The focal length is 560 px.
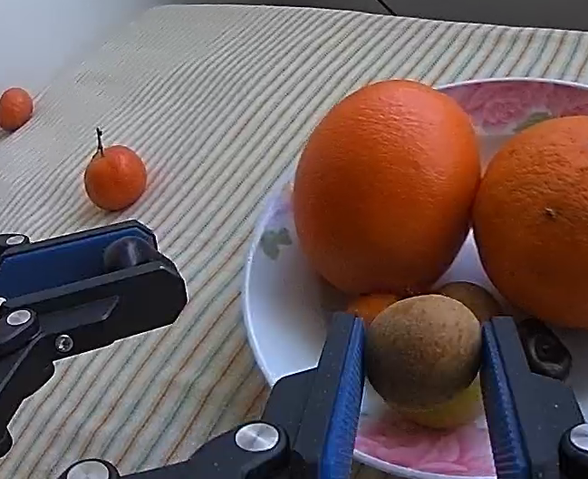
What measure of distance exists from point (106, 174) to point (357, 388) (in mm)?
238

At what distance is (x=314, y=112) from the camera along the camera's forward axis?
1.033ft

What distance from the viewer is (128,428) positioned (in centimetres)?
20.8

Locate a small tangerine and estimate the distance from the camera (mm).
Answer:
[113,178], 302 mm

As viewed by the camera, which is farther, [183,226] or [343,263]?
[183,226]

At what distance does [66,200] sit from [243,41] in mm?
181

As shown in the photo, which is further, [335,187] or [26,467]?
[26,467]

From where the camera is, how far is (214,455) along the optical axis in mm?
80

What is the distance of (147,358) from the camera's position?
0.23m

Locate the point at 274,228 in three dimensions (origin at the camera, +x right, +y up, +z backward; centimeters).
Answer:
(-0.7, 0.4, -21.6)

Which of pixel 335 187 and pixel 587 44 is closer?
pixel 335 187

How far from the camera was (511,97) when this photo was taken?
0.23 meters

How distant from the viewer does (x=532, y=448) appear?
0.245ft

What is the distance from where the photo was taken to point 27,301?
0.454ft

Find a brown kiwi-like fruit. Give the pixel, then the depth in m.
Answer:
(422, 348), 0.109 m

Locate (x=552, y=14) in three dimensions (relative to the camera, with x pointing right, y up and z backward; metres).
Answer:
(0.253, 0.226, -0.483)

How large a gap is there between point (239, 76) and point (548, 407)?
326mm

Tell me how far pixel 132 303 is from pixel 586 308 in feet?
0.42

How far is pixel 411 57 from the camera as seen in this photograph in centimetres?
32.3
